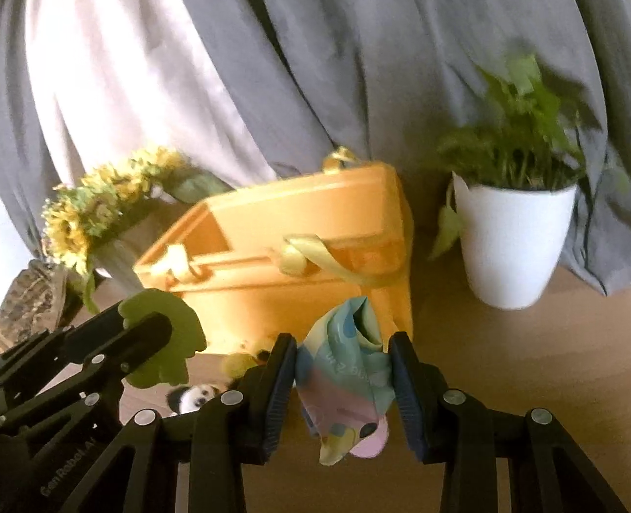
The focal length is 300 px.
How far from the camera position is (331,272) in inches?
8.97

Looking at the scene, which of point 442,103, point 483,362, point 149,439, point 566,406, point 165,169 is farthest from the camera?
point 165,169

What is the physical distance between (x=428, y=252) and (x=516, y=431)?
0.379 m

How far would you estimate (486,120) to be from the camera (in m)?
0.342

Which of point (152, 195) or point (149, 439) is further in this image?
point (152, 195)

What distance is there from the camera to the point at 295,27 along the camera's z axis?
30.4 cm

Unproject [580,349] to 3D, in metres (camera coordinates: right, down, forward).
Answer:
(0.275, 0.098, 0.212)

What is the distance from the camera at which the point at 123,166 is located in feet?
1.255

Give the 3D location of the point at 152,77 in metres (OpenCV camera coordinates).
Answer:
(-0.263, -0.279, 0.362)

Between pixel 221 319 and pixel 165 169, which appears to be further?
pixel 165 169

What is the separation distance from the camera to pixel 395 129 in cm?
34.1

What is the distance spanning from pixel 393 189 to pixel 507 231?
120 mm

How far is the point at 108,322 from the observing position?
14.0cm

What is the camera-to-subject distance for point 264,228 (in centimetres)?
43.5

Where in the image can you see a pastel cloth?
(345, 374)

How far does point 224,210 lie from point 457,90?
1.269 feet

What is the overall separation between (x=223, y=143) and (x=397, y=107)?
0.282 meters

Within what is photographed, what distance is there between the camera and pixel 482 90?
0.313 meters
